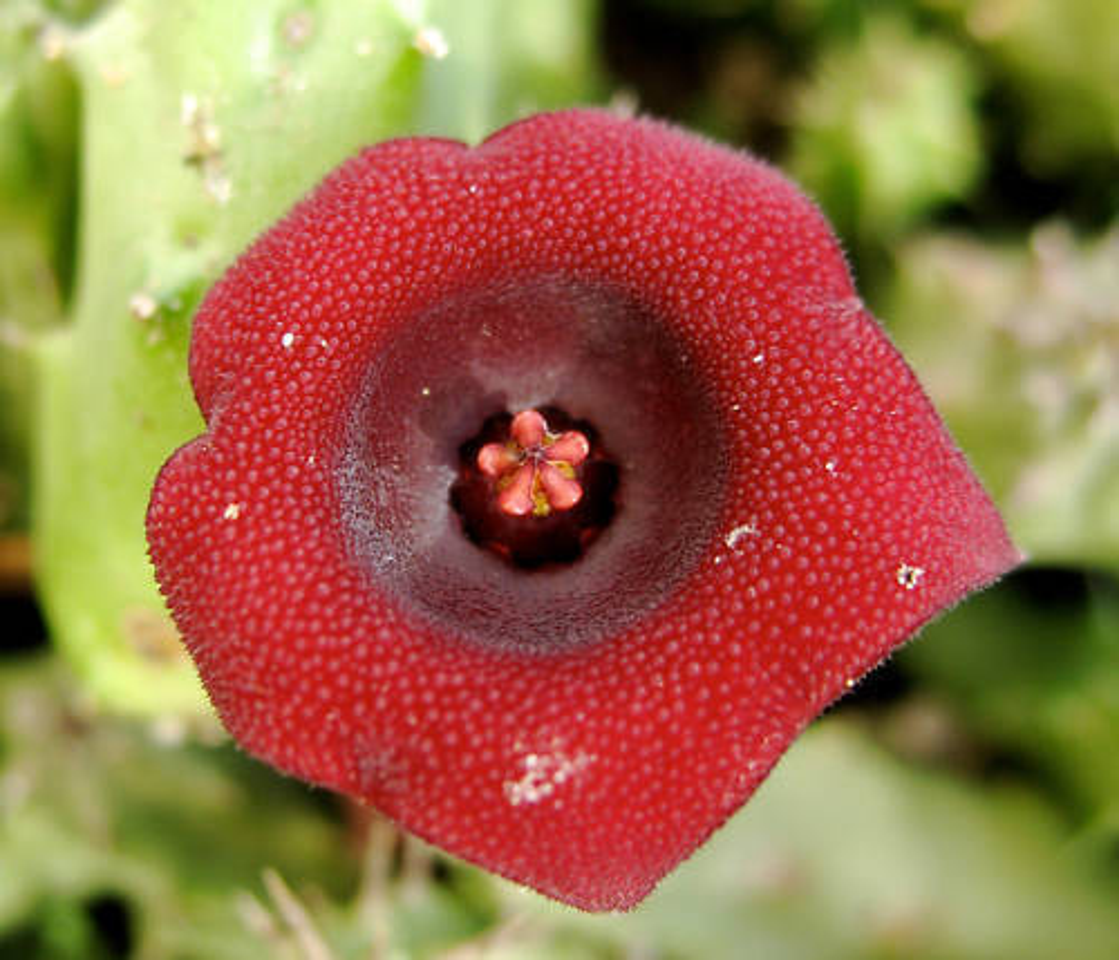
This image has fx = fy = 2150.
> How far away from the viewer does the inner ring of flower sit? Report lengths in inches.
3.4
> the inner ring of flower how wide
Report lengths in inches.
0.6
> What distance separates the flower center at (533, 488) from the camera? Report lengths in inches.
3.1
